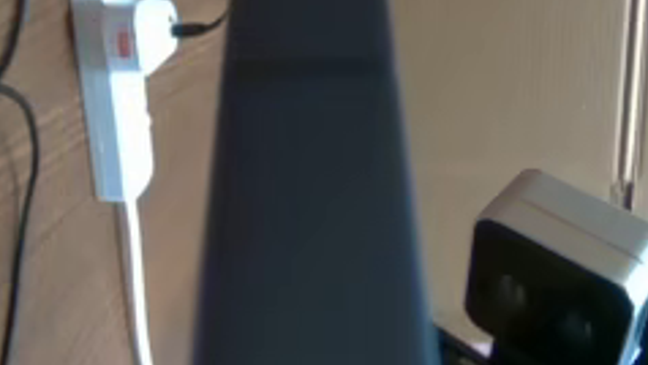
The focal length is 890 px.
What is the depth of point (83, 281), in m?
0.620
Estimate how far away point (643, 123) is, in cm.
96.8
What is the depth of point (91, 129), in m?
0.625
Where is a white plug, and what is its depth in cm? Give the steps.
Position in the image: (121, 20)
Edges: (77, 61), (171, 50)
Apparent span = √((171 - 77)² + (61 - 50)²) = 95 px
Physical span ≈ 6.5 cm
Distance from the camera = focal length × physical span / apparent span = 890 × 6.5 / 95 = 60.9 cm
